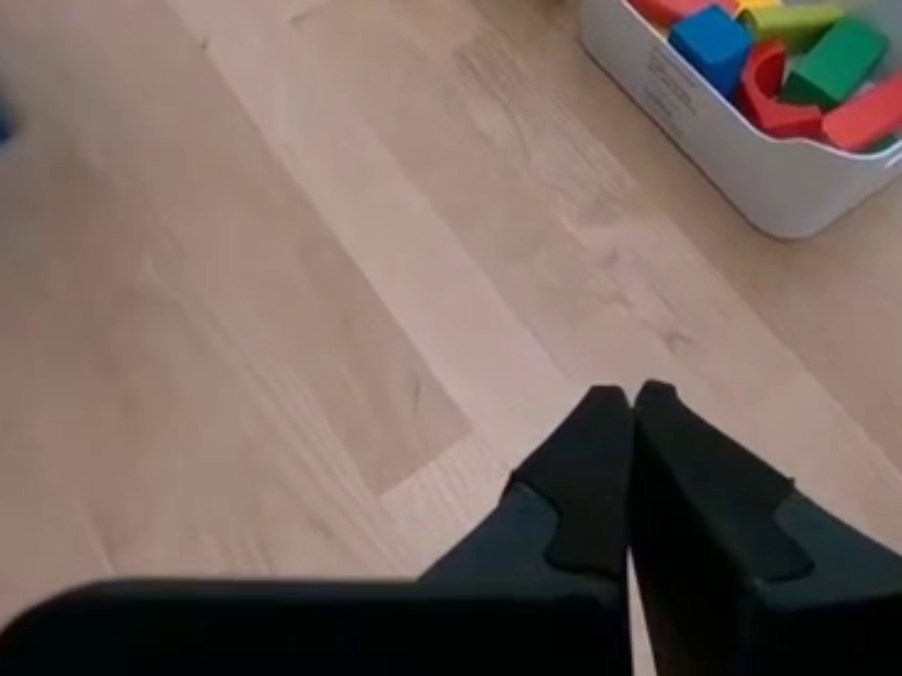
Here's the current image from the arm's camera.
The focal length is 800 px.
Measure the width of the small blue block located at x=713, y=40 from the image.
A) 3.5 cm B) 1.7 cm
A
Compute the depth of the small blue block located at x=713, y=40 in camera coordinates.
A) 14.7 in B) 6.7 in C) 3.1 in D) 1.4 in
A
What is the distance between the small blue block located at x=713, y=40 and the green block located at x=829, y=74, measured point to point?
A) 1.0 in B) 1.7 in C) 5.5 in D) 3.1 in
D
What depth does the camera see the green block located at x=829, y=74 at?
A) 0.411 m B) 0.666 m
A
